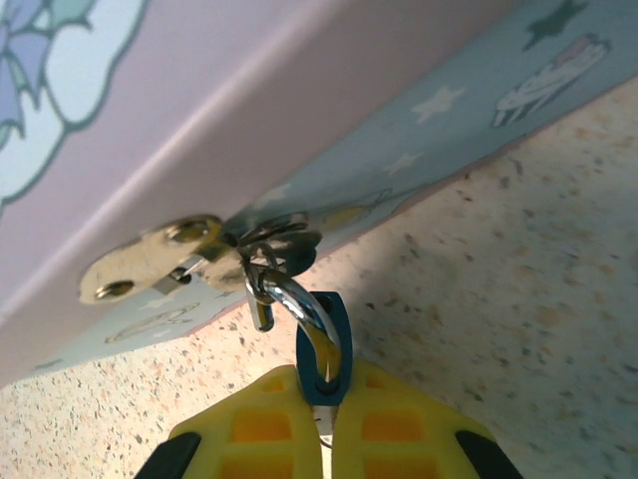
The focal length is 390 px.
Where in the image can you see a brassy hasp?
[150,261]

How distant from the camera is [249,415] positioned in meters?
0.071

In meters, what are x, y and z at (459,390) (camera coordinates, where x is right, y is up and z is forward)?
(0.032, -0.034, 0.091)

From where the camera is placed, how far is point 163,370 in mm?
146

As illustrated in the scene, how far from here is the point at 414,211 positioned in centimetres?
9.6

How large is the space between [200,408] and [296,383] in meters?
0.071

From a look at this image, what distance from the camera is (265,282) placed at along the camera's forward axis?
2.72 inches

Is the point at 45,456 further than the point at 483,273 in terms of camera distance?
Yes

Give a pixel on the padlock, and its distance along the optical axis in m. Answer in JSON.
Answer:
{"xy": [321, 349], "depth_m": 0.073}

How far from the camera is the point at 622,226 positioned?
7.5 cm

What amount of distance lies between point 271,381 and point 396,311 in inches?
1.41

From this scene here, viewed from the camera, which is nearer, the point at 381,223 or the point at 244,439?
the point at 244,439

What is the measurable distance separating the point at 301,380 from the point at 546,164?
0.067 m

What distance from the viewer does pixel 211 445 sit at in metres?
0.060

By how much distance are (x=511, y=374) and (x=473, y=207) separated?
38 millimetres

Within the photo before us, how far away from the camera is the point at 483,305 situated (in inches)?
3.46

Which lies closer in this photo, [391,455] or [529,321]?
[391,455]

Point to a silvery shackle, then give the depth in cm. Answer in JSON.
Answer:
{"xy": [299, 299], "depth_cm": 6.9}

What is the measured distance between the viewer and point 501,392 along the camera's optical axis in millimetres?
86

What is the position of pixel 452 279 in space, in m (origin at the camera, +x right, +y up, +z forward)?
(0.031, -0.009, 0.091)
